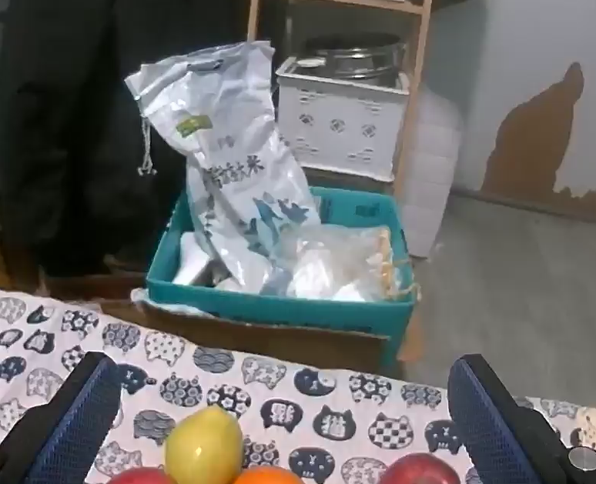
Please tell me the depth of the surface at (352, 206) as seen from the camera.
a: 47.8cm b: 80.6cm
b
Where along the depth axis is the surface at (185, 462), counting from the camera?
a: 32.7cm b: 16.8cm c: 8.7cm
a
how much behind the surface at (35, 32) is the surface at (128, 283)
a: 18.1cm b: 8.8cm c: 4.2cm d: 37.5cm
d
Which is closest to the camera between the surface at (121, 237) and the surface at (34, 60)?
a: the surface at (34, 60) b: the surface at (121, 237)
a
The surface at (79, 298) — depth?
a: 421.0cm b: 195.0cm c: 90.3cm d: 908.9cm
c
